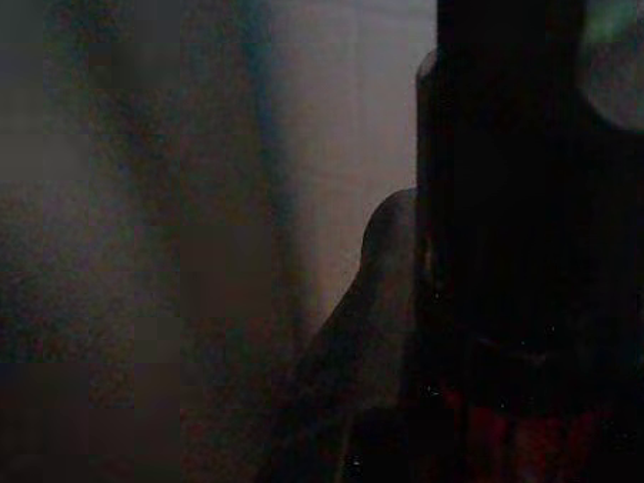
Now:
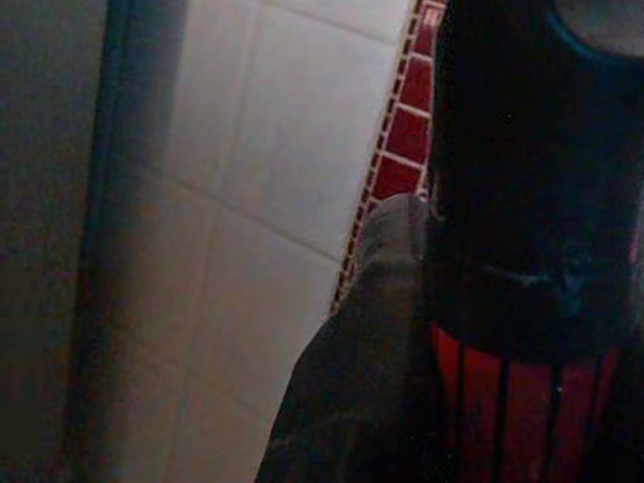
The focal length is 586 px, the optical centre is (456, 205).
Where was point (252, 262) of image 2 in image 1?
[416, 53]
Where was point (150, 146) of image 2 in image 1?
out of view
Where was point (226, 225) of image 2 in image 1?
[379, 23]
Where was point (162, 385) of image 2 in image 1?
[344, 200]
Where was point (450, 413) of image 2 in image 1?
on the gripper
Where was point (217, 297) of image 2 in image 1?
[385, 101]
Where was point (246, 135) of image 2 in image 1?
out of view
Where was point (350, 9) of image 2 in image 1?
out of view
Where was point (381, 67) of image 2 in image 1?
out of view
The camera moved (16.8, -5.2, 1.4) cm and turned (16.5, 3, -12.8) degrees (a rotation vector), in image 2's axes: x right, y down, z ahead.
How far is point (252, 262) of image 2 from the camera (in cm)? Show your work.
In image 1: (416, 53)
Lens distortion: small
Corrected for the turn = (416, 53) rotated by (-16.5, -3, 12.8) degrees = (402, 215)
Disparity in x = 402 - 252 = 150 px
Pixels from centre = 402 - 456 = -54 px
Depth = (focal length * move right - pixels from centre * move ahead) / disparity = (586 * 16.8 - (-54) * 1.4) / 150 = (9844.8 - (-75.6)) / 150 = 9920.4 / 150 = 66.1 cm
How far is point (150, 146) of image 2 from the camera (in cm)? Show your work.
In image 1: out of view, so can't triangulate
Estimated depth ≈ 69.3 cm
